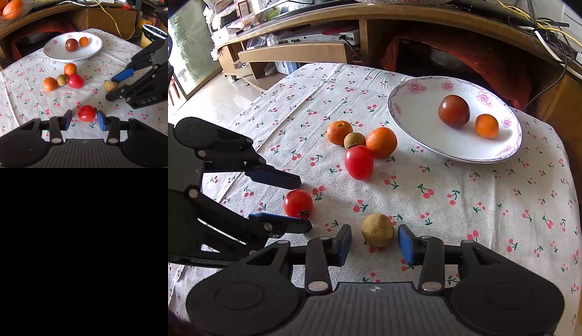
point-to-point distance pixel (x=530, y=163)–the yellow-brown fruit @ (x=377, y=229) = 22.8 cm
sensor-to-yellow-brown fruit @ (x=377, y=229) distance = 13.6 cm
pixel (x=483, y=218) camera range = 16.5 cm
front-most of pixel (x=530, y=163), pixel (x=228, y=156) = pixel (x=228, y=156)
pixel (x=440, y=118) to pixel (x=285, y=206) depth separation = 7.7 cm
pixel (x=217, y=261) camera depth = 7.8 cm
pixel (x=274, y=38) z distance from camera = 46.7 cm
